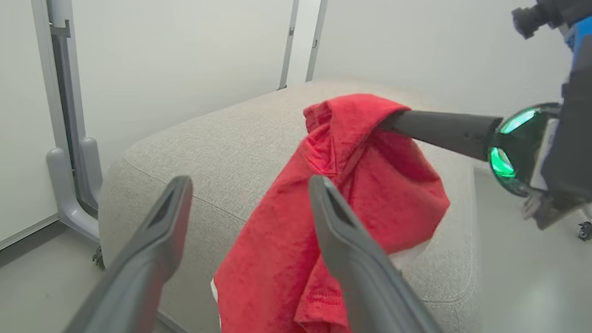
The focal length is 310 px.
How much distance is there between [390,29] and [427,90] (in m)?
0.278

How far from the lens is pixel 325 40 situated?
4.520 feet

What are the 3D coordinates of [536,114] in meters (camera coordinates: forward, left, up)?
(0.147, -0.107, 0.023)

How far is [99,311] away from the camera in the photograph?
5.7 centimetres

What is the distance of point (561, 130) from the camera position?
0.441ft

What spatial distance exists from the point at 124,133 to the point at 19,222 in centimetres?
31.4

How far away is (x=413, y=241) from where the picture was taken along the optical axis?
0.221 metres

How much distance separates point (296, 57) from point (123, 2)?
91.6cm

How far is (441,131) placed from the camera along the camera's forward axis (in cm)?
18.9

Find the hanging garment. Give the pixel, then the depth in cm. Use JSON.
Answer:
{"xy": [290, 240], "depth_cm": 22.0}

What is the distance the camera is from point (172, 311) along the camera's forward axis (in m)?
0.454

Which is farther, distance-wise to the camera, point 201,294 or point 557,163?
point 201,294

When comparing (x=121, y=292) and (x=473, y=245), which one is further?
(x=473, y=245)

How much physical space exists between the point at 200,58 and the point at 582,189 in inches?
38.91

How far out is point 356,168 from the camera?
22.2cm

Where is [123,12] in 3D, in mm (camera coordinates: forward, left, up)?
(662, 393, 355)

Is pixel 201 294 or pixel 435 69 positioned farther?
pixel 435 69

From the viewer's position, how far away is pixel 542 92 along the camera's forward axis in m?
1.146
